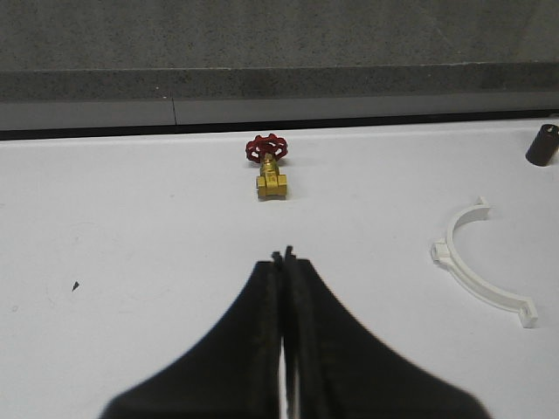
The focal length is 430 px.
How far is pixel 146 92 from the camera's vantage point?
0.533m

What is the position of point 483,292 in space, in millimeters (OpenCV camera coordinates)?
(192, 97, 407)

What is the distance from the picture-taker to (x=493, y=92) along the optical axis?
60.5cm

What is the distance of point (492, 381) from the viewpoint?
35.5 cm

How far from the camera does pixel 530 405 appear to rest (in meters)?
0.342

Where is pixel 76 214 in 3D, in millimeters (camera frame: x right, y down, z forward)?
(-223, 26, 472)

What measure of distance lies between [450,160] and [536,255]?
16.1 centimetres

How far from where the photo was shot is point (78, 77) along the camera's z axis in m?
0.508

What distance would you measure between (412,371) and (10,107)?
1.975 ft

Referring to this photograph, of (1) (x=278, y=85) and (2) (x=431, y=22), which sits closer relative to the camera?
(1) (x=278, y=85)

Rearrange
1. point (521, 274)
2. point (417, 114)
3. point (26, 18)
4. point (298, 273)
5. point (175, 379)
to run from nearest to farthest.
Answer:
point (175, 379) < point (298, 273) < point (521, 274) < point (26, 18) < point (417, 114)

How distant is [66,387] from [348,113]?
1.506ft

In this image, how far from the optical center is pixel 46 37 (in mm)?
503

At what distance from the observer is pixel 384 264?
0.438m

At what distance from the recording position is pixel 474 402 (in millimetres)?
58

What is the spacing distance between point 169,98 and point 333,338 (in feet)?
1.675

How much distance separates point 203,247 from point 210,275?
0.037m

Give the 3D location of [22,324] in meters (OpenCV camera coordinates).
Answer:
(-0.226, 0.117, 0.378)

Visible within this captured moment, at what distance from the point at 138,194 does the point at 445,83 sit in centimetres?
41.6

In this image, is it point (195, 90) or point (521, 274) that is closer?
point (521, 274)

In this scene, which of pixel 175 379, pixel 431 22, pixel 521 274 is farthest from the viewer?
pixel 431 22

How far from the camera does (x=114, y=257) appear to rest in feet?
1.420

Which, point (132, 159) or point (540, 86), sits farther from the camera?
point (540, 86)
